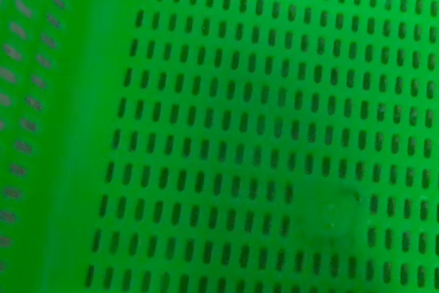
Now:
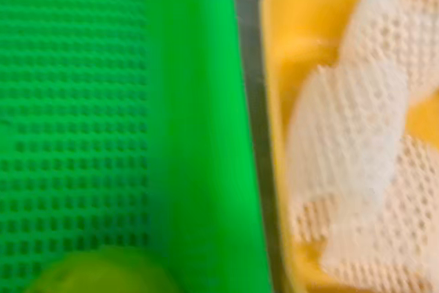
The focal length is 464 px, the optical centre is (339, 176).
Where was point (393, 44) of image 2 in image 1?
out of view
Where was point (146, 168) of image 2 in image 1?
out of view
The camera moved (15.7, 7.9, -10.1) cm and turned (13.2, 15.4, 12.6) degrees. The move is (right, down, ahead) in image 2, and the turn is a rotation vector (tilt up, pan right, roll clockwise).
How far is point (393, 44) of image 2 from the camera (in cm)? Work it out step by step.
Same point in image 1: out of view, so can't triangulate
Depth by eye ≈ 30.6 cm
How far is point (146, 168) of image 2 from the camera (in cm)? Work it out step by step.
Same point in image 1: out of view, so can't triangulate
Depth by eye ≈ 28.1 cm
